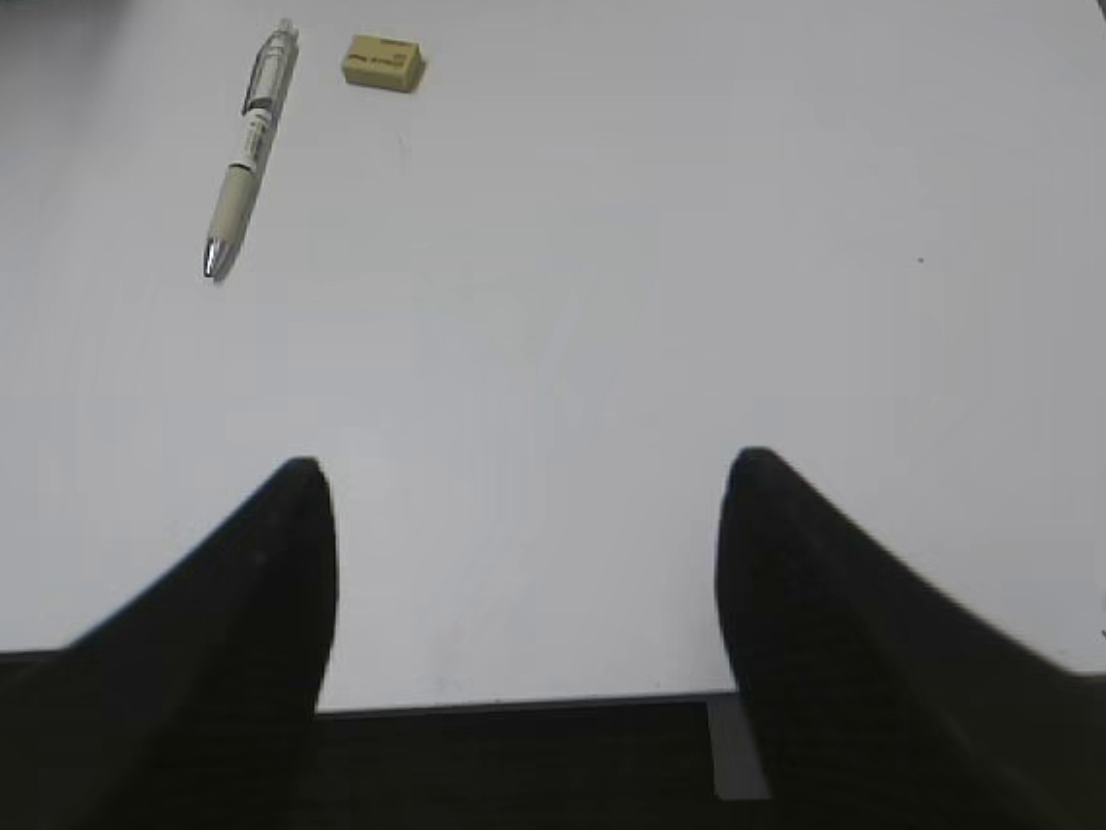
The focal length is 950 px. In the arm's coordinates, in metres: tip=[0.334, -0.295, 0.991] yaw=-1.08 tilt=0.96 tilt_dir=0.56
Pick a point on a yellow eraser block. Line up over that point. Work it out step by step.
Yellow eraser block: pixel (377, 63)
Where the gripper would land: (593, 738)
Error right in the picture ≈ -0.082 m
Error up in the picture ≈ 0.283 m
Picture right, in the arm's axes = (cos(yaw), sin(yaw)) = (cos(-1.08), sin(-1.08)) = (0.471, -0.882)
Picture up, in the arm's axes = (-sin(yaw), cos(yaw)) = (0.882, 0.471)
Move = error right × picture right + error up × picture up = -0.082 × (0.471, -0.882) + 0.283 × (0.882, 0.471) = (0.211, 0.206) m
Target = tip + move = (0.334, -0.295) + (0.211, 0.206) = (0.545, -0.089) m
Length of the move = √(0.211² + 0.206²) = 0.295 m
Lined up before the move (within 0.02 m)? 0.295 ≥ 0.02, so no
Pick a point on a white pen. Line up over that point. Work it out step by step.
White pen: pixel (274, 63)
Where the gripper would land: (593, 738)
Error right in the picture ≈ -0.133 m
Error up in the picture ≈ 0.296 m
Picture right, in the arm's axes = (cos(yaw), sin(yaw)) = (cos(-1.08), sin(-1.08)) = (0.471, -0.882)
Picture up, in the arm's axes = (-sin(yaw), cos(yaw)) = (0.882, 0.471)
Move = error right × picture right + error up × picture up = -0.133 × (0.471, -0.882) + 0.296 × (0.882, 0.471) = (0.198, 0.257) m
Target = tip + move = (0.334, -0.295) + (0.198, 0.257) = (0.532, -0.038) m
Length of the move = √(0.198² + 0.257²) = 0.324 m
Lined up before the move (within 0.02 m)? 0.324 ≥ 0.02, so no
